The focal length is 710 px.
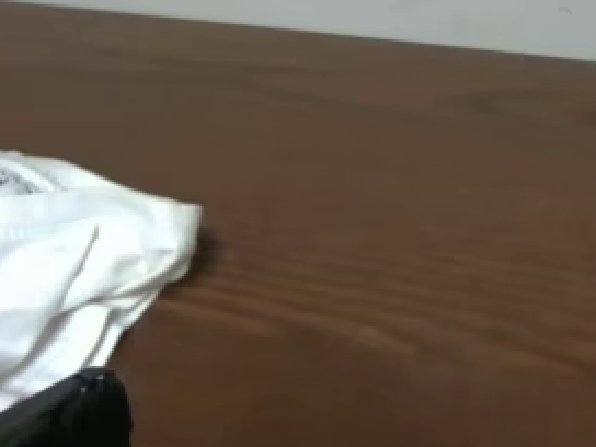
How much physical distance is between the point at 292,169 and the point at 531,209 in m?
0.15

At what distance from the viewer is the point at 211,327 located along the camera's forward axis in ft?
1.15

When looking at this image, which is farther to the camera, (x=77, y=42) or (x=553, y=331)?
(x=77, y=42)

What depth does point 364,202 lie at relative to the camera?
1.387 ft

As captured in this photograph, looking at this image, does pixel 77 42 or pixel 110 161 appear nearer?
pixel 110 161

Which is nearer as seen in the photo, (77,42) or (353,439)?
(353,439)

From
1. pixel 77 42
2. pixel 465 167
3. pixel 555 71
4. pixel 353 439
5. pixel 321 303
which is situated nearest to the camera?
pixel 353 439

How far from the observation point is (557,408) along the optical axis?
0.29 metres

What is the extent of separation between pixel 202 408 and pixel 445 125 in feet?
0.88

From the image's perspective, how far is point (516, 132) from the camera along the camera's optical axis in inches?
18.81

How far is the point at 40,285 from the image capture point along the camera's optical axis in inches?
13.35

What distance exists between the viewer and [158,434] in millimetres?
306

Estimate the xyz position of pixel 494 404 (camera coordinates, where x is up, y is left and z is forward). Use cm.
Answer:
(-7.7, -8.3, 29.9)

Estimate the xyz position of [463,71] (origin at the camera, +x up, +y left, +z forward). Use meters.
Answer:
(0.123, -0.134, 0.559)

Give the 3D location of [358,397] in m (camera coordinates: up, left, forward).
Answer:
(-0.073, -0.027, 0.310)

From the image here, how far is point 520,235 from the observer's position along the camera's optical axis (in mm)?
388

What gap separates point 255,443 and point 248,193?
6.83 inches

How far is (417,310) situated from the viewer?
1.144ft

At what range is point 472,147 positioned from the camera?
0.46m

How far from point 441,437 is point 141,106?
0.34 metres

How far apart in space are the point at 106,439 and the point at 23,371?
0.24m

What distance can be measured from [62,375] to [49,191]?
88 millimetres

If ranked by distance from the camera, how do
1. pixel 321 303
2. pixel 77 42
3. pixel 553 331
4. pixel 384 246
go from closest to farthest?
pixel 553 331
pixel 321 303
pixel 384 246
pixel 77 42
